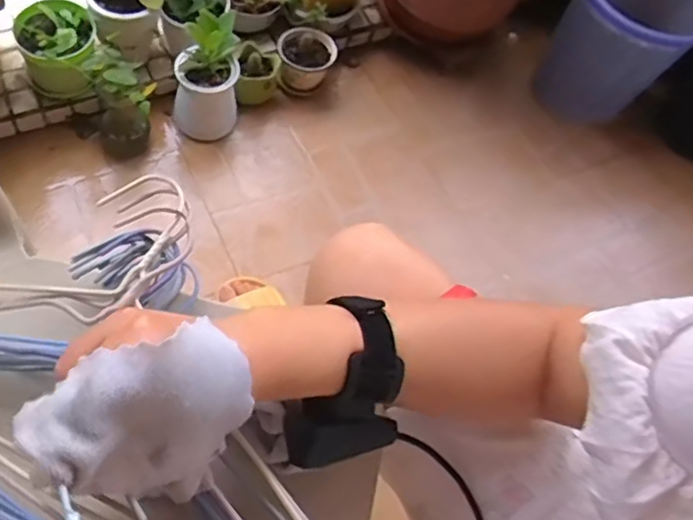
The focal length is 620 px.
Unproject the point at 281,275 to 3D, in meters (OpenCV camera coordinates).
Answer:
(-0.102, 0.023, 0.925)

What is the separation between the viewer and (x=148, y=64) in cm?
102.5

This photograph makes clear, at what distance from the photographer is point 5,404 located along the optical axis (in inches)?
16.40

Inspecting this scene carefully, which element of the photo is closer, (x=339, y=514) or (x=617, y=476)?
(x=617, y=476)

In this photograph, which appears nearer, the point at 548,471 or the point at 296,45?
the point at 548,471

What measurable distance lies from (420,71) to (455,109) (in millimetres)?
93

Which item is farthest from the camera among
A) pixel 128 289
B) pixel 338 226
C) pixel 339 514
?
pixel 338 226

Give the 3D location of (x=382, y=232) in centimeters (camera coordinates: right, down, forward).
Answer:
(2.3, -2.2, 49.1)

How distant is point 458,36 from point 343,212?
37.7cm

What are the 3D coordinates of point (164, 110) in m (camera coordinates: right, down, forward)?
(-0.315, -0.259, 1.017)

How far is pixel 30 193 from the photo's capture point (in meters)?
0.963

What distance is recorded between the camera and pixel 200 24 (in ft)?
2.860

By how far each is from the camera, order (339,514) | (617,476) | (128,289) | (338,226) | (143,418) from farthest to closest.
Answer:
1. (338,226)
2. (339,514)
3. (128,289)
4. (617,476)
5. (143,418)

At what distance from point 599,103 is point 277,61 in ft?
1.865

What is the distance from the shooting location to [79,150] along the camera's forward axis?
0.968 m

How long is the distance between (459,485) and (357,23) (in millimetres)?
889

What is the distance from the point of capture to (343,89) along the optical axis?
3.662ft

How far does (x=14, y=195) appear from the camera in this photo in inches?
37.52

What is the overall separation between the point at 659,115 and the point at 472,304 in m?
1.008

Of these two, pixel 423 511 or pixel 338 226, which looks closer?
pixel 423 511

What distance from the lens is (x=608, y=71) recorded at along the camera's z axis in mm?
1108

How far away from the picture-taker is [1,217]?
44.3 centimetres

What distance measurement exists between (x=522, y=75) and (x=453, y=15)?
236 millimetres
